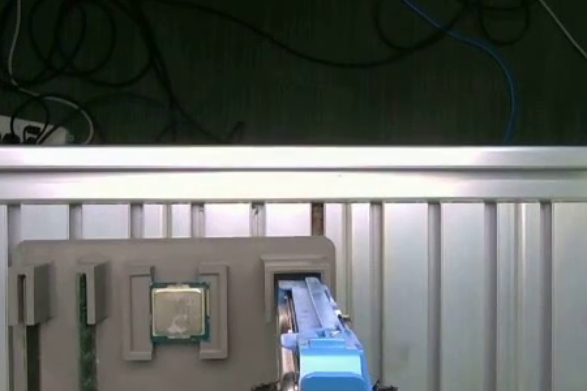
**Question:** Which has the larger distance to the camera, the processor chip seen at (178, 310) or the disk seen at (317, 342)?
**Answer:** The processor chip.

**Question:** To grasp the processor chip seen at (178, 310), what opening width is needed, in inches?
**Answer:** 1.4 inches.

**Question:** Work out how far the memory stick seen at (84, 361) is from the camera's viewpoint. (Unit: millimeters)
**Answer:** 307 millimeters.

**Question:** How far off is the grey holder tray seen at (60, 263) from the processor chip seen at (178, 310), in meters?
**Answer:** 0.080 meters.

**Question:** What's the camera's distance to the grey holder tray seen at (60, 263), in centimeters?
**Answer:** 32.1 centimeters.

